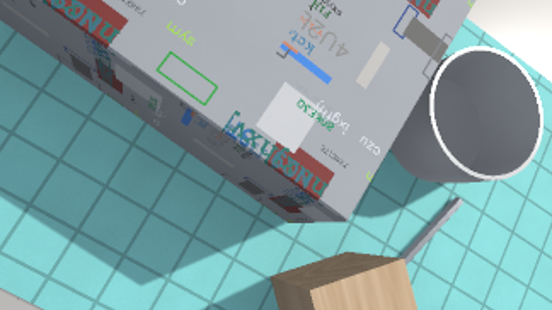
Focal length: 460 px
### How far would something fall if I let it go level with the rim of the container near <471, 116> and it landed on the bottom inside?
3.0 centimeters

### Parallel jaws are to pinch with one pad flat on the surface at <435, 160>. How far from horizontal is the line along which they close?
2°

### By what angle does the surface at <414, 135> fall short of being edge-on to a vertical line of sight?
2°

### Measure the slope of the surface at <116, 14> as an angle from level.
0°

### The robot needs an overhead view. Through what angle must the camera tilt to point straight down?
20°

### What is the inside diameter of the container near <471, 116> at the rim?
5.1 centimeters

